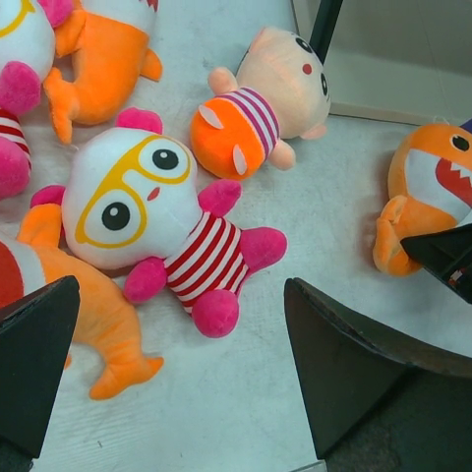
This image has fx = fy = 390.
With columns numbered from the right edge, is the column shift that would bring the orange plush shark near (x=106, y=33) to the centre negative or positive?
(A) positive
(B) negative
B
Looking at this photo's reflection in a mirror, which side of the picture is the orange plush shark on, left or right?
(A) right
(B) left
A
